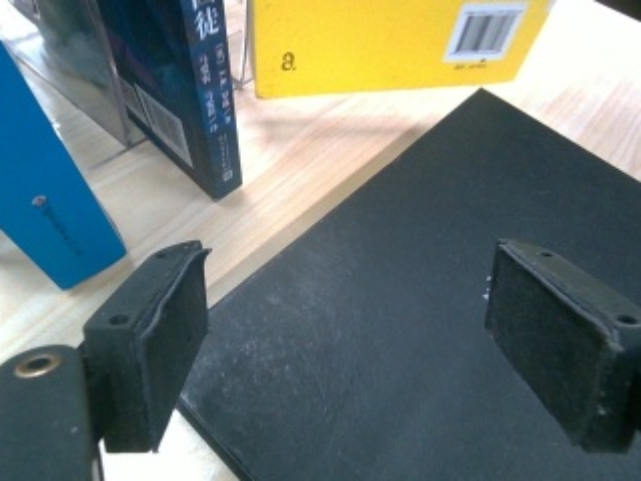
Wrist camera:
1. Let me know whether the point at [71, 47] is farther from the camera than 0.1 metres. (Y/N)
Y
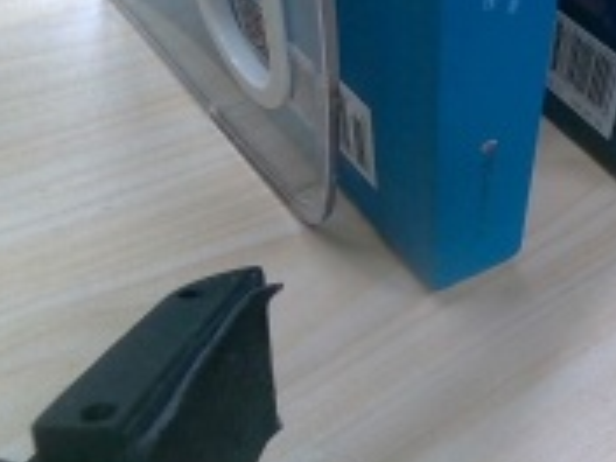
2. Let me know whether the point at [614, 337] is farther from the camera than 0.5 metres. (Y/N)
N
